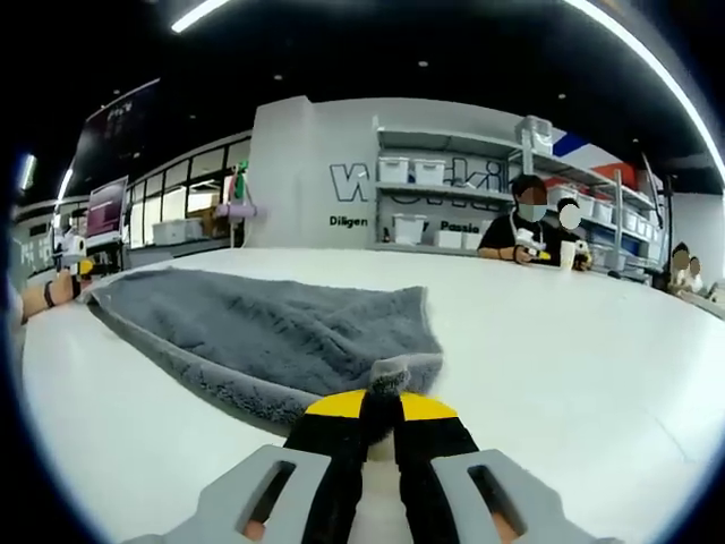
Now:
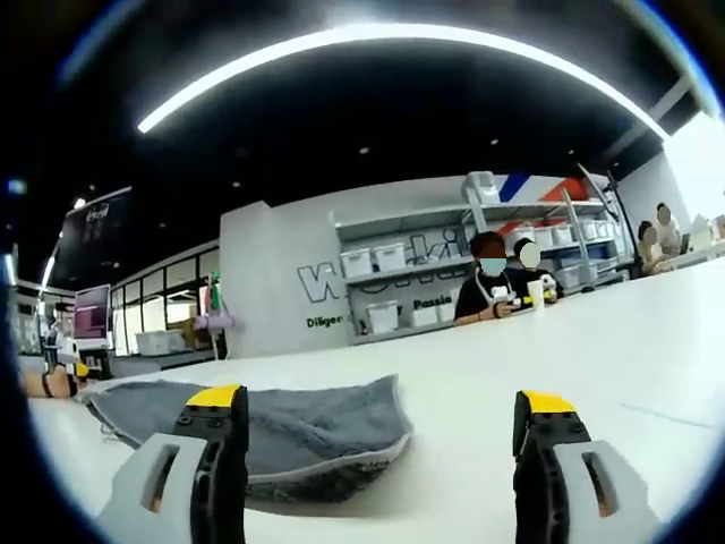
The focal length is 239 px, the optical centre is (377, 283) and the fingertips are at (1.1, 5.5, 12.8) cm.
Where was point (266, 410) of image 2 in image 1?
[278, 304]
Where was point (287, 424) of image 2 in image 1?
[300, 323]
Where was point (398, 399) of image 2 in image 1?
[425, 317]
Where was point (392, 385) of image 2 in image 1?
[420, 299]
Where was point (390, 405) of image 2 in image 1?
[417, 322]
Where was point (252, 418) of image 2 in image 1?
[258, 311]
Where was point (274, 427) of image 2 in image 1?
[285, 325]
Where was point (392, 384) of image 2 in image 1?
[420, 298]
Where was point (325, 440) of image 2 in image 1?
[344, 349]
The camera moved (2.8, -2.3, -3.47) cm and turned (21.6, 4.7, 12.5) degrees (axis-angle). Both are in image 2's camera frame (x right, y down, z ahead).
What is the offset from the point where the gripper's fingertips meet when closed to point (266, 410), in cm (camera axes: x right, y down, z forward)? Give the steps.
In image 1: (278, 304)
Lens distortion: too large to triangulate
Depth ≈ 27.2 cm
Right of the camera ≈ -15.4 cm
Down from the camera ≈ 17.7 cm
Offset = (right, down, depth) - fingertips = (-15.4, 17.7, 27.2) - (1.1, 5.5, 12.8) = (-16.5, 12.2, 14.4) cm
If I closed now, would that point be between the fingertips? no
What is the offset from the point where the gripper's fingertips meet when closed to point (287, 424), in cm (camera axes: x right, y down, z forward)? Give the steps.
In image 1: (300, 323)
Lens distortion: too large to triangulate
Depth ≈ 23.1 cm
Right of the camera ≈ -10.6 cm
Down from the camera ≈ 16.5 cm
Offset = (right, down, depth) - fingertips = (-10.6, 16.5, 23.1) - (1.1, 5.5, 12.8) = (-11.7, 11.0, 10.3) cm
If I closed now, would that point be between the fingertips? no
